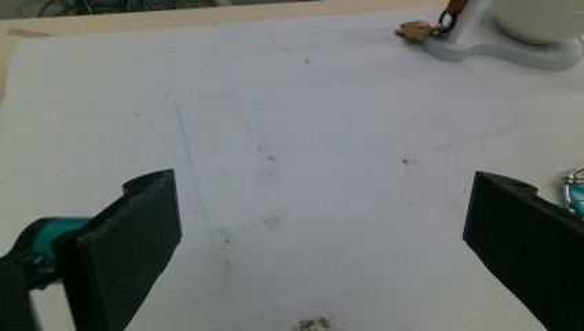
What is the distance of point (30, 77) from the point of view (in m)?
0.266

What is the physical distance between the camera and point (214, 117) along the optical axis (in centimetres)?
26.2

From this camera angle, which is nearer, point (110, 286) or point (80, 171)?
point (110, 286)

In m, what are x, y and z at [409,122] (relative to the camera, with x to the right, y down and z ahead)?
(0.114, -0.042, 0.289)

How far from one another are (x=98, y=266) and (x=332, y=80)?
291mm

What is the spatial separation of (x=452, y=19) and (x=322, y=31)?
0.493 ft

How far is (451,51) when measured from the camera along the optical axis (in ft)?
1.175

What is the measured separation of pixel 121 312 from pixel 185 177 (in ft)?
0.549

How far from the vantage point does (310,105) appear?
287 mm

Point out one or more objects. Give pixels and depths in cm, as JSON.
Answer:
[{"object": "brown-strapped key", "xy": [415, 28], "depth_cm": 38.4}]

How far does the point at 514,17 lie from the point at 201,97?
0.397 m

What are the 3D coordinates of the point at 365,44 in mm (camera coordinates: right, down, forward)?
(90, -148, 367)

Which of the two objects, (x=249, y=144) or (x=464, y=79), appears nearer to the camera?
(x=249, y=144)

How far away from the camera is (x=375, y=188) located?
0.776 ft

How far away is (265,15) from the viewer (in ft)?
1.280

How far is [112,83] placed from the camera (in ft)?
0.896

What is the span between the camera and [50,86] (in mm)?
262

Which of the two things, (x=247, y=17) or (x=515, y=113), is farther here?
(x=247, y=17)
